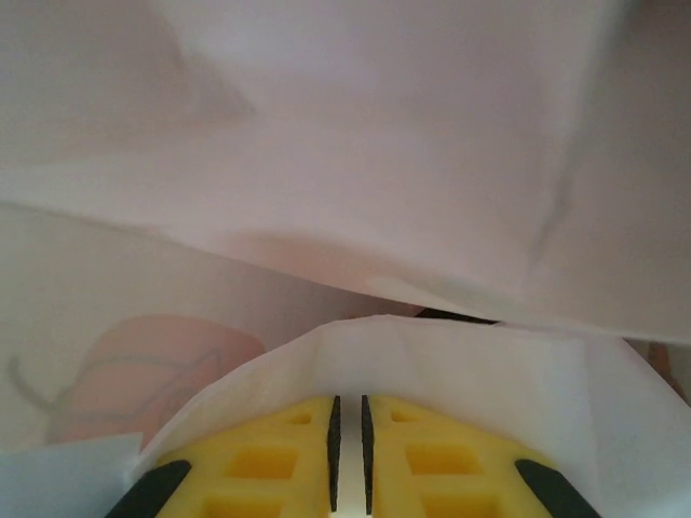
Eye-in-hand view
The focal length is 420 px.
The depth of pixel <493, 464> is 2.5 in.
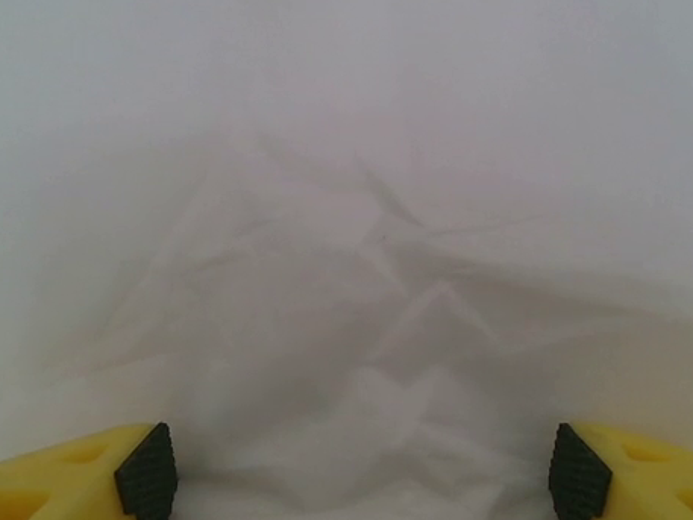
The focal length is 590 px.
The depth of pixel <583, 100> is 4.4 in.
